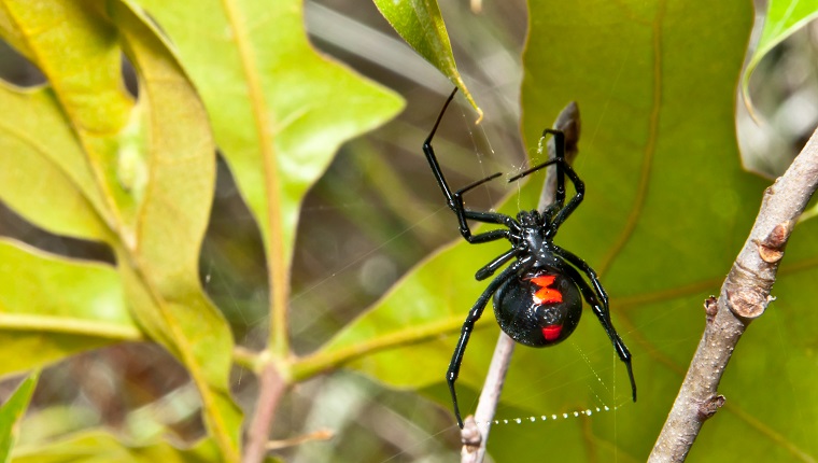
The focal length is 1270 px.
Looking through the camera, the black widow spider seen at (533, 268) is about 13.6 cm away.
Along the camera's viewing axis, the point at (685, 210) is 12.4 cm out.
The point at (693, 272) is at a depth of 12.5 cm.
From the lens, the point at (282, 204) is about 13.9 cm away.
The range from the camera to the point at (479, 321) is 13.7 cm.
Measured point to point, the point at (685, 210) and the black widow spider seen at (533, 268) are 1.9 cm apart.
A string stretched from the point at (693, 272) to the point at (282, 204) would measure 4.5 cm.
